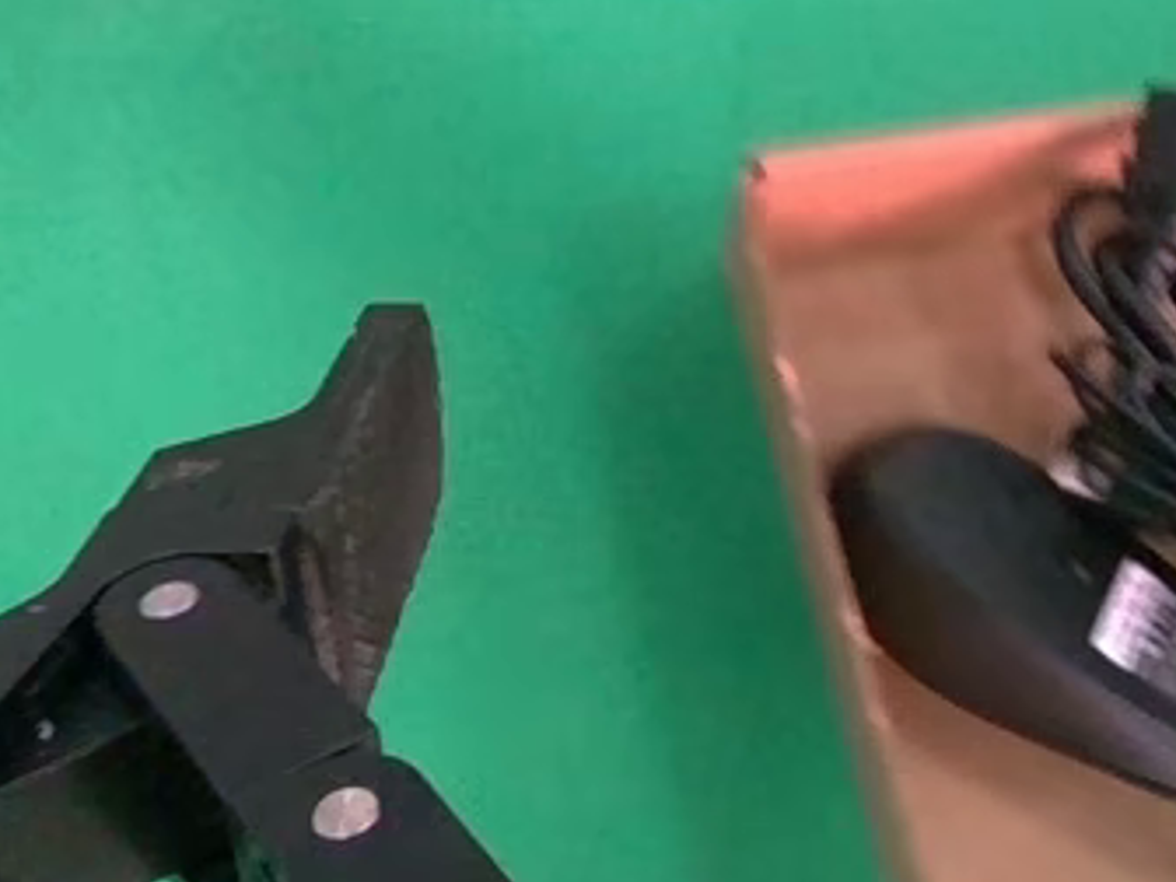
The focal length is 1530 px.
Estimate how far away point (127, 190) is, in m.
0.38
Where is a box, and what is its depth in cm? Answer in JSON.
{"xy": [796, 379], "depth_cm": 37.1}
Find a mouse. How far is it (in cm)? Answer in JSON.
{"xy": [1009, 603], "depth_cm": 32.0}
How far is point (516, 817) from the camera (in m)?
0.32
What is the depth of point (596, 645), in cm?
33.8
